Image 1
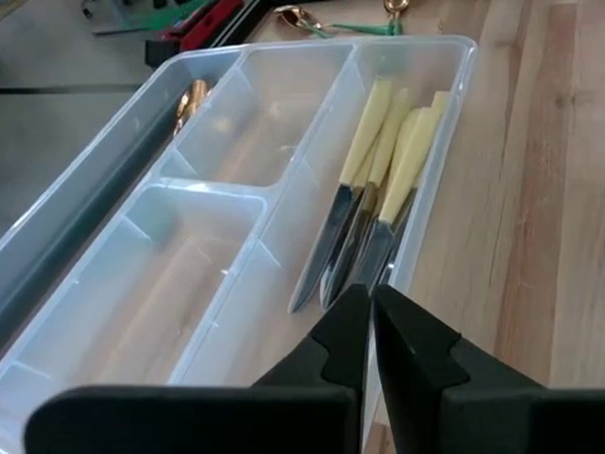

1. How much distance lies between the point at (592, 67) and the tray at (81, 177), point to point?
48.2 centimetres
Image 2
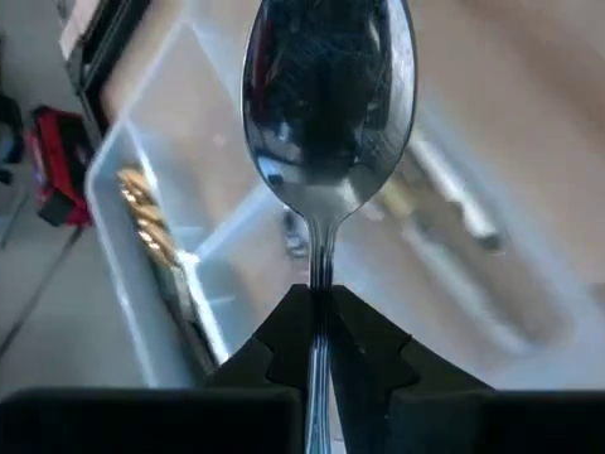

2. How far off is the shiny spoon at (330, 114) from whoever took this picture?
10.0 centimetres
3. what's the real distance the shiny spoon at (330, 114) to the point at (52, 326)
287.3 centimetres
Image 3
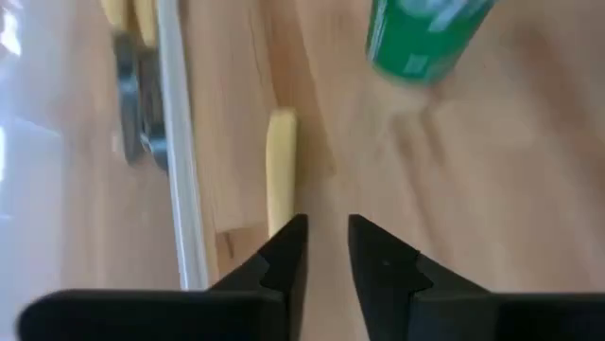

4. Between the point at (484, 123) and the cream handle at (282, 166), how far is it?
14.0 centimetres
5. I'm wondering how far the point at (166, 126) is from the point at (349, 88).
12.6 centimetres
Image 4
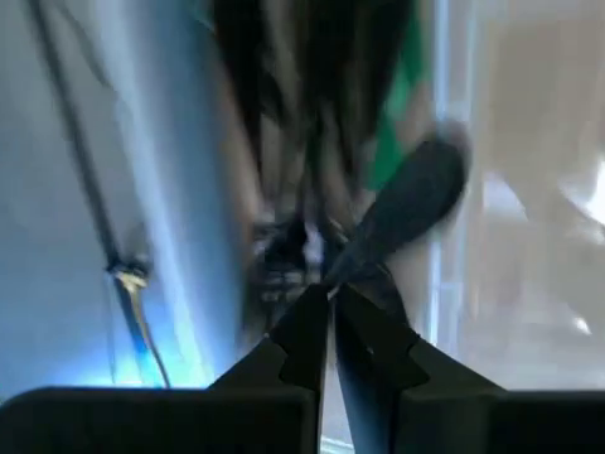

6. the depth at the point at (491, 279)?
18.6 centimetres
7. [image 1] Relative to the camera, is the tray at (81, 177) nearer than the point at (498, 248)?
No
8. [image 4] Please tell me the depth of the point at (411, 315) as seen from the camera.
20.7 centimetres
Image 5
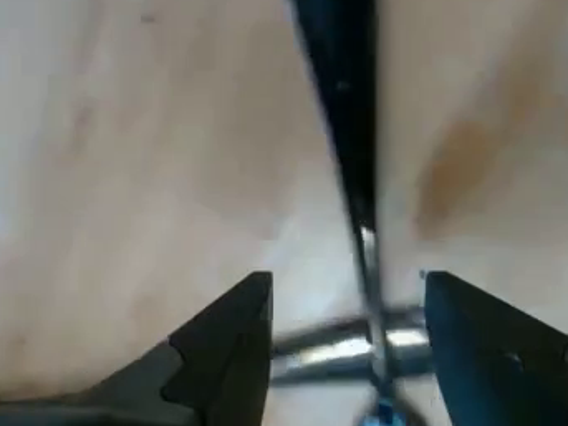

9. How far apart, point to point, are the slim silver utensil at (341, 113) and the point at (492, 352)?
5.5 centimetres
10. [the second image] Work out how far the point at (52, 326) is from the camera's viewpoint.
243.3 centimetres
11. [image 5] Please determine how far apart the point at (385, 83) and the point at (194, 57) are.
3.9 centimetres
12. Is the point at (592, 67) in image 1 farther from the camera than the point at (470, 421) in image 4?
Yes
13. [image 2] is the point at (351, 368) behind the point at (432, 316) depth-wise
No
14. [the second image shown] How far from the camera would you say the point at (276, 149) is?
10.3 centimetres
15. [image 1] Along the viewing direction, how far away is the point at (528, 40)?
38.6 centimetres
